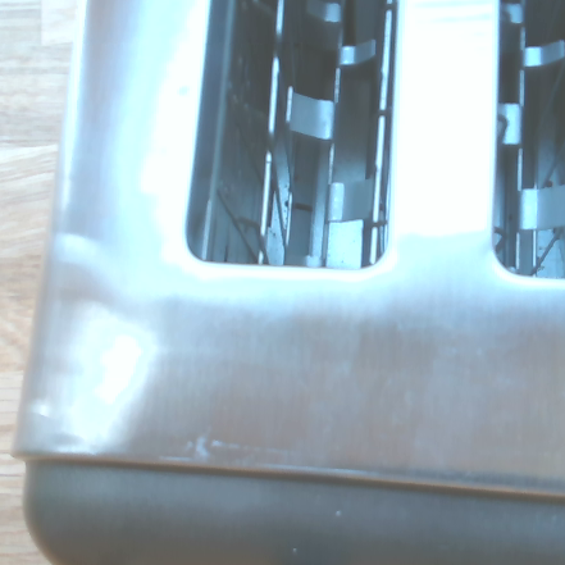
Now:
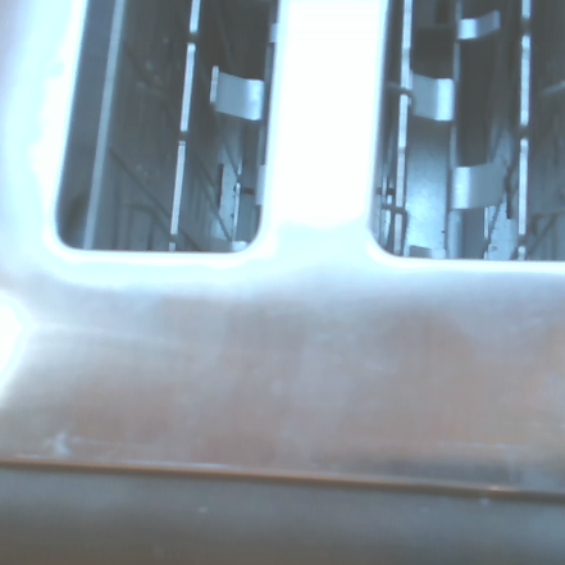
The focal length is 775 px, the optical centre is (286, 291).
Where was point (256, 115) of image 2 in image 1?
[327, 135]
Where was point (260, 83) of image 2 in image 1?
[331, 104]
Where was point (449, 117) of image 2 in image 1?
[516, 140]
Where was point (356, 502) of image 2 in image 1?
[487, 510]
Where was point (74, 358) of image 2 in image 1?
[211, 366]
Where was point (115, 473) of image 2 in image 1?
[253, 478]
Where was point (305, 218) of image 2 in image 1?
[432, 237]
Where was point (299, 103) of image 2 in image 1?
[423, 127]
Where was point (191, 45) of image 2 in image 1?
[276, 66]
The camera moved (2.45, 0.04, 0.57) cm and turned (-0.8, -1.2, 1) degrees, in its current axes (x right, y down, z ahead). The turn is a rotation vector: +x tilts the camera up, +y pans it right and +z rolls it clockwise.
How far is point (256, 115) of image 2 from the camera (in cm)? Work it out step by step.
Match in image 1: (327, 135)
Lens distortion: small
Without the rotation = (327, 135) rotated by (0.8, 1.2, -1) degrees = (341, 123)
Shift in x = 341 − 256 = 85 px
Pixels from centre = 341 − 286 = 55 px
Depth = (focal length × move right − pixels from centre × move ahead) / shift = (775 × 2.45 − 55 × 0.57) / 85 = (1898.75 − 31.35) / 85 = 1867.4 / 85 = 22.0 cm
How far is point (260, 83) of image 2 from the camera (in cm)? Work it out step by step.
Match in image 1: (331, 104)
Lens distortion: small
Without the rotation = (331, 104) rotated by (0.8, 1.2, -1) degrees = (344, 91)
Shift in x = 344 − 260 = 84 px
Pixels from centre = 344 − 286 = 58 px
Depth = (focal length × move right − pixels from centre × move ahead) / shift = (775 × 2.45 − 58 × 0.57) / 84 = (1898.75 − 33.06) / 84 = 1865.69 / 84 = 22.2 cm
